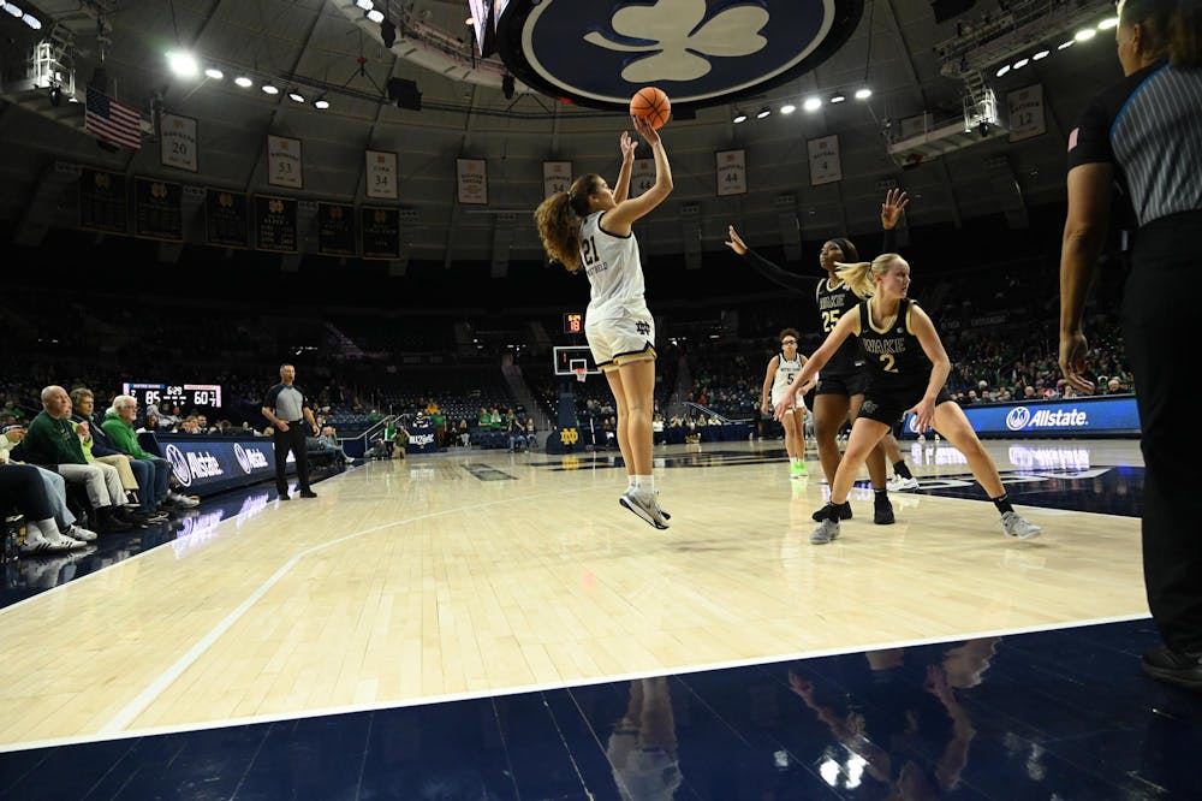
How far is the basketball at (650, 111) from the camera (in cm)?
421.3
